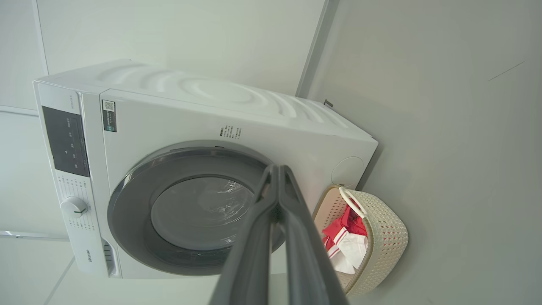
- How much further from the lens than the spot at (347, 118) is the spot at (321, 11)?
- 144 mm
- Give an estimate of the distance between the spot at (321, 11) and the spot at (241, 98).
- 602 mm
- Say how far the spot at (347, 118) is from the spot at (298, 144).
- 312 mm
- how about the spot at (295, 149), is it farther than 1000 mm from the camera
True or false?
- false
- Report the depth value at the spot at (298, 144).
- 448 mm
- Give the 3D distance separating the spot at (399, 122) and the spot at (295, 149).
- 265 mm
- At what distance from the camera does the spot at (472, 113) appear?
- 348 mm
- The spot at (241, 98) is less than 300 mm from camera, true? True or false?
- false
